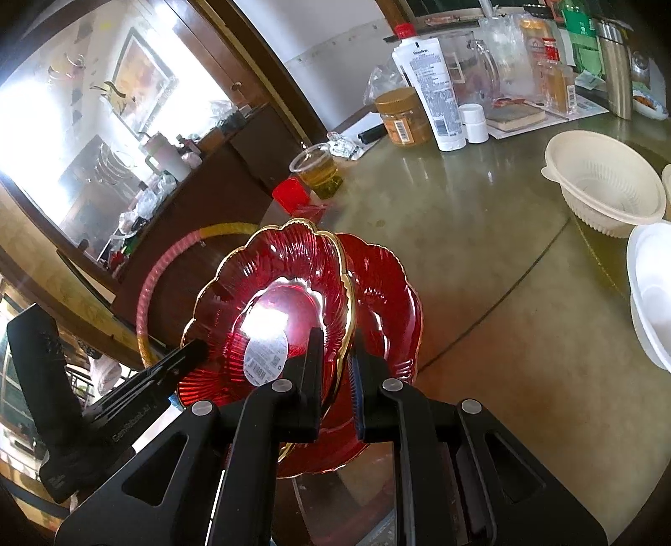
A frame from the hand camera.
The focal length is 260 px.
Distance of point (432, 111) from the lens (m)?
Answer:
0.263 m
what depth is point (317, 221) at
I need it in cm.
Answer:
36.9 cm
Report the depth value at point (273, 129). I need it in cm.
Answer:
123.4 cm
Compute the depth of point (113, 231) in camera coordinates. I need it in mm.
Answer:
831 mm
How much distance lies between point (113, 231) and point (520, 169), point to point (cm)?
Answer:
134.5 cm
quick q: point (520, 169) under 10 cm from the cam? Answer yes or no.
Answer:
no
